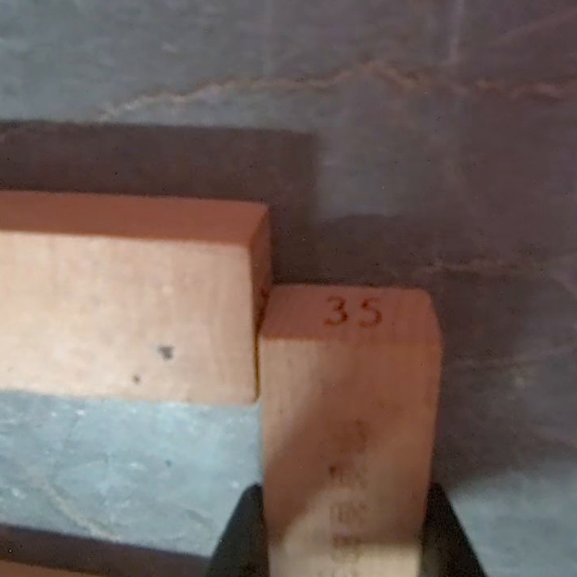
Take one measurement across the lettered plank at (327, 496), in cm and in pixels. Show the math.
True span ≈ 2.4 cm
Edge pixels: (264, 496), (425, 496)
Apparent span = 425 - 264 = 161 px
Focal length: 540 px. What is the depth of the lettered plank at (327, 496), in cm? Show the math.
Depth = focal length · true span / apparent span = 540 · 2.4 / 161 = 8.0 cm
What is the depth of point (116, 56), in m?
0.076
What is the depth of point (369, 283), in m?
0.086
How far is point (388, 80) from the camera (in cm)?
7.5
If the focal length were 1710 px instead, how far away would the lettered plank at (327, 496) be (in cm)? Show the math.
Depth = focal length · true span / apparent span = 1710 · 2.4 / 161 = 25.5 cm
